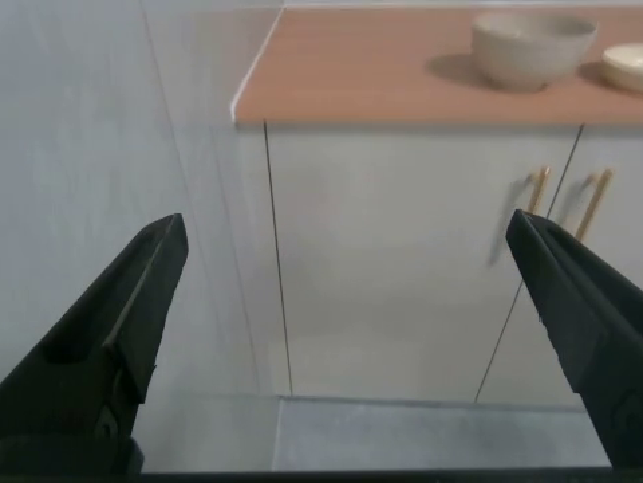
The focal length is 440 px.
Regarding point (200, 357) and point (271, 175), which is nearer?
point (200, 357)

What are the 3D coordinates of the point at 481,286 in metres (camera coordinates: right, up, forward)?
(0.263, -0.074, 0.714)

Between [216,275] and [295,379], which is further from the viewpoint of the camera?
[295,379]

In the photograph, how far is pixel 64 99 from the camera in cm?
20.1

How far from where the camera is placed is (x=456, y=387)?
0.901 meters

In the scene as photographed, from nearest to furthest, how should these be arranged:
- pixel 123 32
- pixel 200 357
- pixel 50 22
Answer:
1. pixel 50 22
2. pixel 123 32
3. pixel 200 357

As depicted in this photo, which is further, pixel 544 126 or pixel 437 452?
pixel 437 452

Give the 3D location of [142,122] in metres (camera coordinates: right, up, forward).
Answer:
(-0.114, 0.076, 0.275)

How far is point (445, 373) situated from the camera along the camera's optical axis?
34.32 inches

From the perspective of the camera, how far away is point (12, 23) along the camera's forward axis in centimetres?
16.8

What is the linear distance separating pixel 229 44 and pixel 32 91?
1.071 ft

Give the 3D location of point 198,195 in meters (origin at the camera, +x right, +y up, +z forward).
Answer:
(-0.111, 0.042, 0.391)

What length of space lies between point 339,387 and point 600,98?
2.232ft

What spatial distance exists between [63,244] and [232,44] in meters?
0.354

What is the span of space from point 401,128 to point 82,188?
1.314 feet

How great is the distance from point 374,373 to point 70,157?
0.768 metres

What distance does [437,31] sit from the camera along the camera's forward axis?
77.6 cm

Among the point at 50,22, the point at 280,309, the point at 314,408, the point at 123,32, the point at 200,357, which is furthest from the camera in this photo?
the point at 314,408

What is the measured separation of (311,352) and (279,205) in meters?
0.342

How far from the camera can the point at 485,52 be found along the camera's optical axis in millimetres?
547

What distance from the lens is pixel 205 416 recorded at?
1.427 ft

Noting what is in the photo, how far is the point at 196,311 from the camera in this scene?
397 mm

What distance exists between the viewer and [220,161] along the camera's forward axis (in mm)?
458
